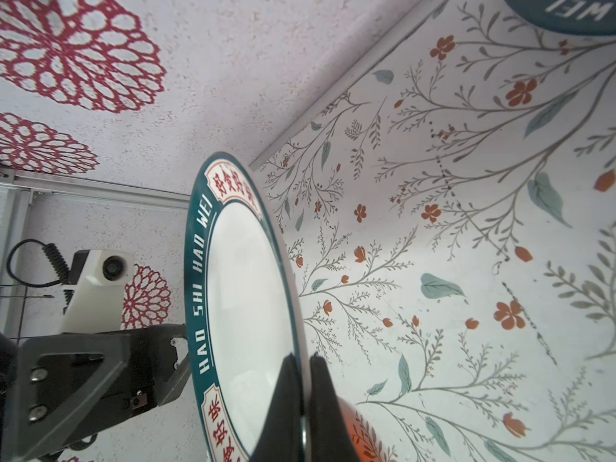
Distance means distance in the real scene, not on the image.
Query: The point at 198,309 and the point at 542,288: distance?
Result: 233 mm
Query: Depth estimate for the point at 305,99, please.
Result: 377 mm
Query: Report the depth value at the point at 432,52.
Result: 217 mm
